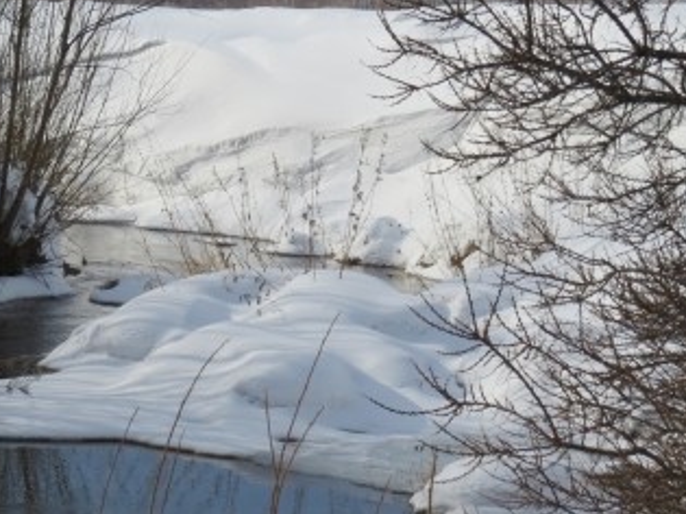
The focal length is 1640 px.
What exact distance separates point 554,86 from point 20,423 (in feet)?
22.0

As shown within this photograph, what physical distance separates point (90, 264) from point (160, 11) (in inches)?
1135

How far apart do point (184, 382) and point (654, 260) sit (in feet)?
22.0

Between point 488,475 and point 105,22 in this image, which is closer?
point 488,475

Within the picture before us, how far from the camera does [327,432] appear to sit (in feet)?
38.8

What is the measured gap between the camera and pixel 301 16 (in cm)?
4808

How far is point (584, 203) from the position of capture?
276 inches

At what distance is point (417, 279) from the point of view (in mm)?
22785

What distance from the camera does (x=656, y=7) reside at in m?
6.98

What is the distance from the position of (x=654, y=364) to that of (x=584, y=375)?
0.97m

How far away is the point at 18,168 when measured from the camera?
66.4 ft

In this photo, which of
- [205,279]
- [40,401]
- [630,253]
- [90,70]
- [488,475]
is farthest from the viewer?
[90,70]

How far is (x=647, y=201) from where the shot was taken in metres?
6.69

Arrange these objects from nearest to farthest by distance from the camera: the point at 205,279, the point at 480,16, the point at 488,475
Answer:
the point at 480,16 < the point at 488,475 < the point at 205,279

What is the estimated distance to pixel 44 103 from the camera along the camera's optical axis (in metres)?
19.9

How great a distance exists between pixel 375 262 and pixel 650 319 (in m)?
19.0

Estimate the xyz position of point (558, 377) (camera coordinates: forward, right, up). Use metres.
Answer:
(6.37, 0.83, -0.47)

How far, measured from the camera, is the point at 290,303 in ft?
49.3

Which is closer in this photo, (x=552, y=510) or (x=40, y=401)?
(x=552, y=510)

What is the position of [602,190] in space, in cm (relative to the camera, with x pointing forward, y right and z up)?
(700, 110, 28)

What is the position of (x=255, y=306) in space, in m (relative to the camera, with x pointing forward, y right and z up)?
(15.94, -0.85, -0.48)

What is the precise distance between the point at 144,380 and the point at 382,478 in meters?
2.91

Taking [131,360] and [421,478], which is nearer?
[421,478]
